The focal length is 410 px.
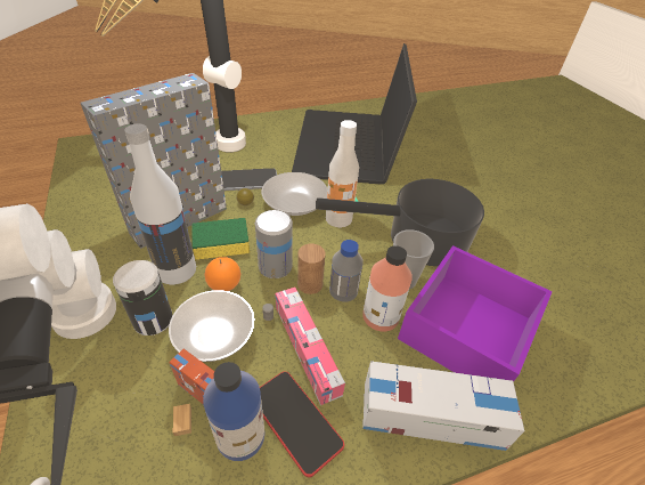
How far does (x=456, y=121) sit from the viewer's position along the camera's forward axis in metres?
1.28

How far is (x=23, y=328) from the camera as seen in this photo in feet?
1.48

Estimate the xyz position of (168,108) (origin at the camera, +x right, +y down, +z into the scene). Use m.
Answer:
(-0.267, -0.230, 0.704)

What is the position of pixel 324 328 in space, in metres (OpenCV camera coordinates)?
(0.003, 0.148, 0.717)

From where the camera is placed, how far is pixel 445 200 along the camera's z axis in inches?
36.05

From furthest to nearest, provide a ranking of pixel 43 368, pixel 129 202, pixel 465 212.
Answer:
pixel 465 212 → pixel 129 202 → pixel 43 368

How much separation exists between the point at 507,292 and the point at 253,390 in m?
0.49

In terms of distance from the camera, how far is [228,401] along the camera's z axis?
0.47 meters

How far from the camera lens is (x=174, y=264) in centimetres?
73.4

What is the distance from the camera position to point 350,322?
28.70 inches

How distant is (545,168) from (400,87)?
448 millimetres

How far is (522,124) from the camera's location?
1.29m

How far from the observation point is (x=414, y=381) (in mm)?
580

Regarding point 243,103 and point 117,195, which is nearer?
point 117,195

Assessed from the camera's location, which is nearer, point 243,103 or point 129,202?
point 129,202

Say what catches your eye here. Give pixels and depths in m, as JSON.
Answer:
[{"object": "phone", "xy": [299, 425], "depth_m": 0.588}, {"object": "bowl", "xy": [212, 325], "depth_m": 0.703}, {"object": "box", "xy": [309, 347], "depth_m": 0.639}, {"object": "block", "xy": [181, 420], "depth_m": 0.577}]

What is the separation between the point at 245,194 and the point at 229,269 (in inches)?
9.57

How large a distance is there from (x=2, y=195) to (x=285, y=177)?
1.64m
